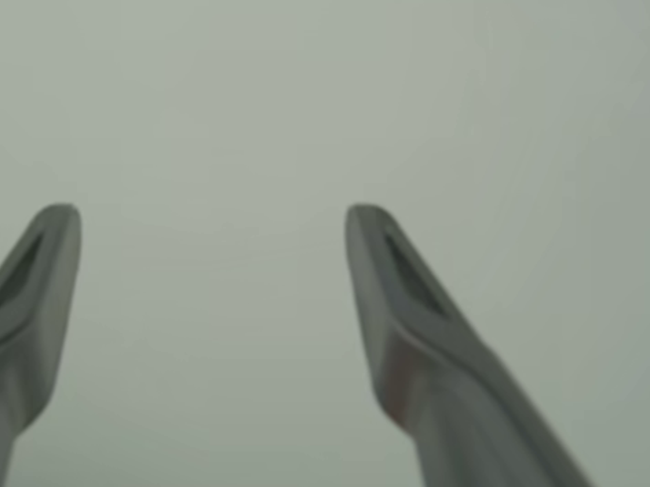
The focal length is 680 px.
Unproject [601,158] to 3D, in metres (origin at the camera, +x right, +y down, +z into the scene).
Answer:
(0.202, -0.065, 0.534)

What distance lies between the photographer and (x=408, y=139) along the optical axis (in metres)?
0.537

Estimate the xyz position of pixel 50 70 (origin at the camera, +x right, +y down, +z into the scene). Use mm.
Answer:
(-232, -147, 534)

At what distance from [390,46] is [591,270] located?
229 mm

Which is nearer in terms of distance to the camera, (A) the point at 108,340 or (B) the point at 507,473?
(B) the point at 507,473

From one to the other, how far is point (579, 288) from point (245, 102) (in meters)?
0.294

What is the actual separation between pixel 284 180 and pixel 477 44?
0.588 feet

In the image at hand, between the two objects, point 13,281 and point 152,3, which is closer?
point 13,281

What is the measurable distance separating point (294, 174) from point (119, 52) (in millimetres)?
178

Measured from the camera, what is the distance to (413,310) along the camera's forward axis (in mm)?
88

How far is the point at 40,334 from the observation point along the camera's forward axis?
0.271ft

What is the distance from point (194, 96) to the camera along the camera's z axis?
0.535 meters

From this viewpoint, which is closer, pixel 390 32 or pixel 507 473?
pixel 507 473

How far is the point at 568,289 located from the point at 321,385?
20.6 centimetres

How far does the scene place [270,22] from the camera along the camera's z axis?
522 mm

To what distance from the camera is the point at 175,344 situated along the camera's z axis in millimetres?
576

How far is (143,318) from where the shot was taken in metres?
0.573

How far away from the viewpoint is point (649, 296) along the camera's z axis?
55.3cm

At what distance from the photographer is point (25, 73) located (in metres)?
0.535

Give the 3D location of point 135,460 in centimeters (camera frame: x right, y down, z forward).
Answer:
(-17.0, 19.5, 59.9)

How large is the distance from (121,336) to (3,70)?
25.5 cm
